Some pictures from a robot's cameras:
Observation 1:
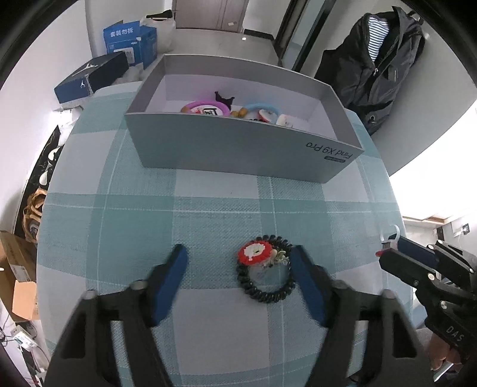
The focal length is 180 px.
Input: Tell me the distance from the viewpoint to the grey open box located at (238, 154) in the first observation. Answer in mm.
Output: 134mm.
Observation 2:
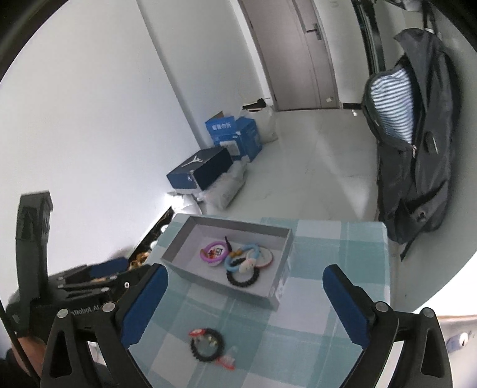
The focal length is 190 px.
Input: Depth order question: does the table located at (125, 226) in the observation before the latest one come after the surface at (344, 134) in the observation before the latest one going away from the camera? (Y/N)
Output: N.
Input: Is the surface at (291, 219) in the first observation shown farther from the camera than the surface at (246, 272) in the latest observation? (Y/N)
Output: N.
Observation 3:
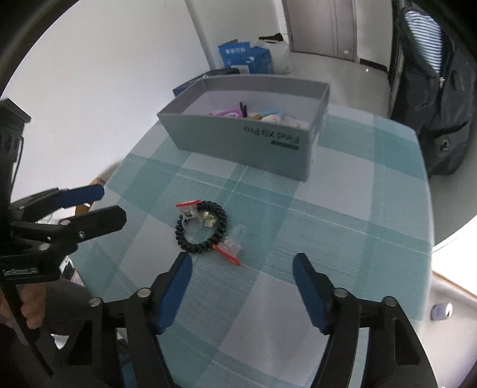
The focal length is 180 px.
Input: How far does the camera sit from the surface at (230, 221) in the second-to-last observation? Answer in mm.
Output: 288mm.
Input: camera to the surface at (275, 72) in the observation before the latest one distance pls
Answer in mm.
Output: 2002mm.
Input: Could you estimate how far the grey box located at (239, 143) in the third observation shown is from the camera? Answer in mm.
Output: 168mm.
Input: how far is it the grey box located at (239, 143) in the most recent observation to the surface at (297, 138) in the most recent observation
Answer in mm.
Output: 62mm.
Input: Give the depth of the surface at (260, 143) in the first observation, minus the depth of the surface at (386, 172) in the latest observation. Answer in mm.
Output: -29mm.
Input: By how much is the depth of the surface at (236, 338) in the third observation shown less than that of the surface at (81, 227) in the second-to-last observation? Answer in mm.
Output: 604mm.
